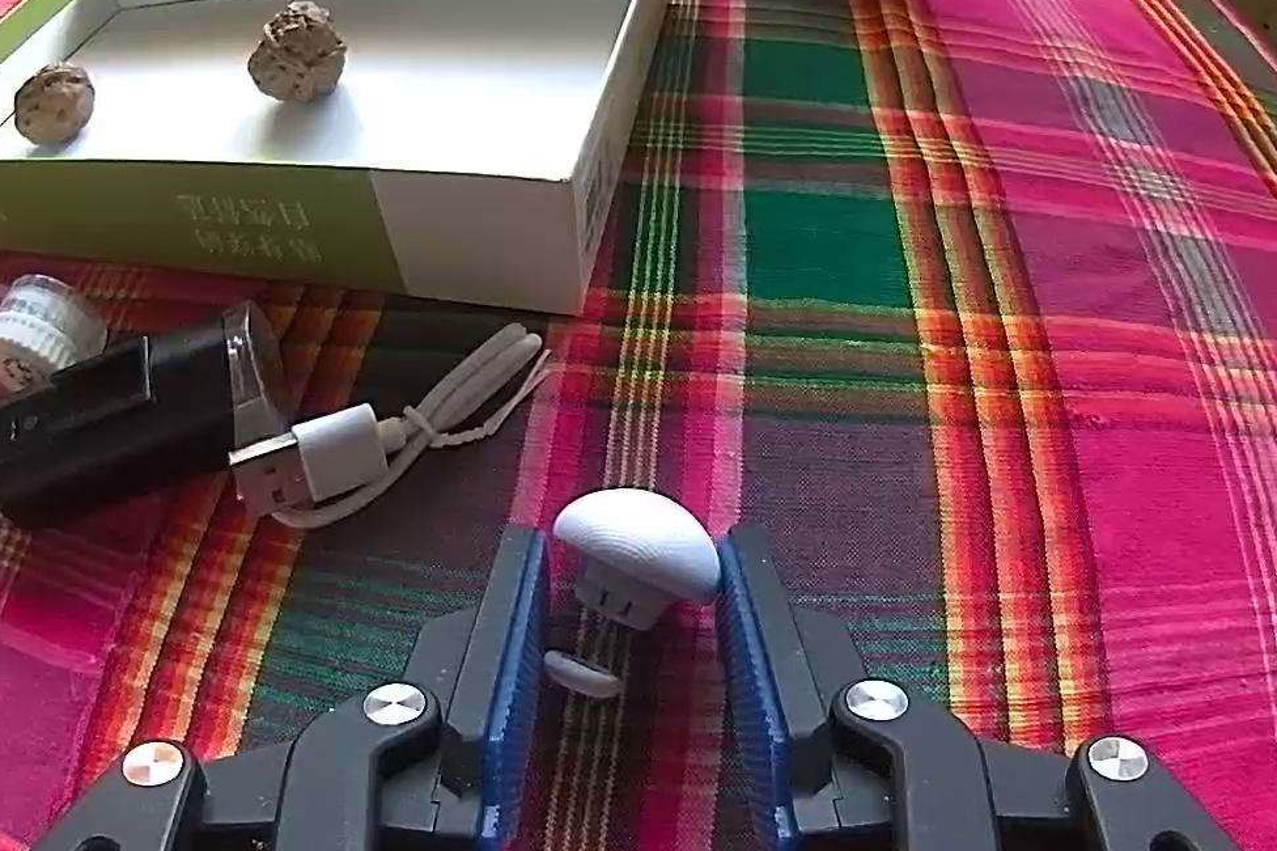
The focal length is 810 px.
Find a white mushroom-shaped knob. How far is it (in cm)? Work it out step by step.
Position in the image: (647, 553)
Edges: (616, 488), (661, 617)
Span in pixels = √((661 − 616)² + (617 − 488)²) = 137 px
Physical span ≈ 2.0 cm
Depth = focal length × physical span ÷ span in pixels = 810 × 2.0 ÷ 137 = 11.8 cm
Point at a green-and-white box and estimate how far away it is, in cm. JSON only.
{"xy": [501, 15], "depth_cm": 24.0}
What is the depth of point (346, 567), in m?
0.129
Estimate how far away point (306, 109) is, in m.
0.213
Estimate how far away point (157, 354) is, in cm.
13.0
